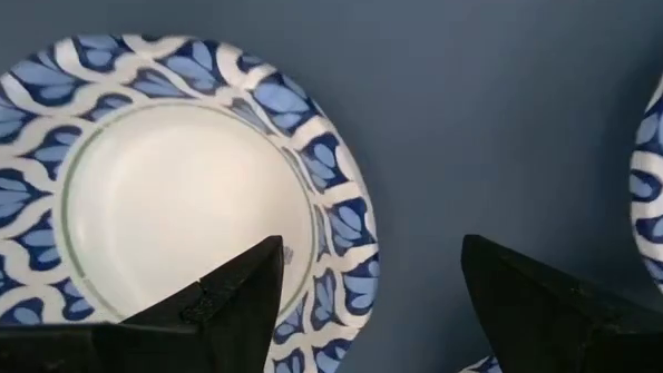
Is the spot at x=397, y=339 at a shallower depth than the spot at x=174, y=139?
Answer: No
Is the spot at x=23, y=136 at a shallower depth than the spot at x=119, y=356?
Answer: No
Is the spot at x=193, y=271 at a shallower depth than the spot at x=331, y=216?
Answer: No
What's the camera depth reading for the spot at x=510, y=104 (cm)? Spell it out.
Answer: Eighteen centimetres
Between the spot at x=174, y=139 and the spot at x=397, y=339, what's the distance (cm)? Spell it out.
Answer: Seventeen centimetres
